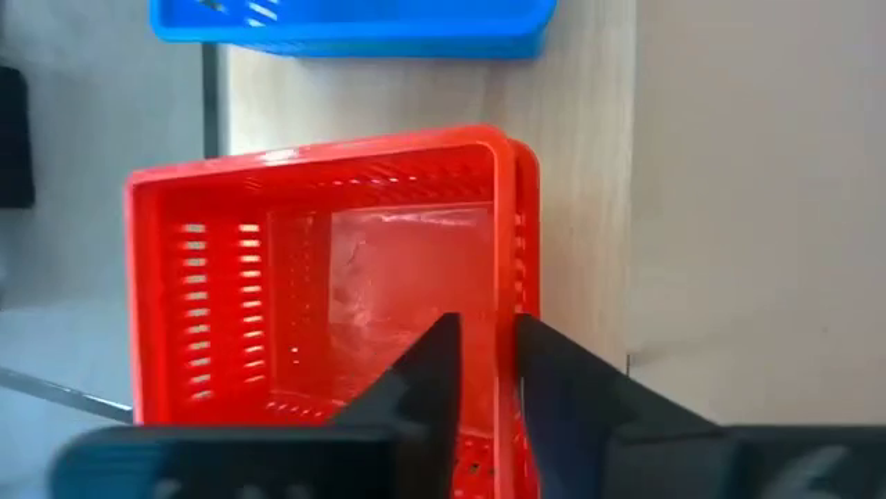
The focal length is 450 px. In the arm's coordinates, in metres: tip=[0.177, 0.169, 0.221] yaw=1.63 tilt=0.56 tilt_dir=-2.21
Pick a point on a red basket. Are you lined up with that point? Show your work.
Red basket: pixel (309, 248)
Where the gripper would land: (560, 300)
Gap right in the picture ≈ -0.107 m
Gap up in the picture ≈ 0.022 m
Picture right, in the arm's axes = (cos(yaw), sin(yaw)) = (cos(1.63), sin(1.63)) = (-0.059, 0.998)
Picture up, in the arm's axes = (-sin(yaw), cos(yaw)) = (-0.998, -0.059)
Move = gap right × picture right + gap up × picture up = -0.107 × (-0.059, 0.998) + 0.022 × (-0.998, -0.059) = (-0.016, -0.108) m
Goal = tip + move = (0.177, 0.169) + (-0.016, -0.108) = (0.161, 0.061) m
Length of the move = √((-0.016)² + (-0.108)²) = 0.109 m
Lined up (within 0.02 m)? 0.109 ≥ 0.02, so no
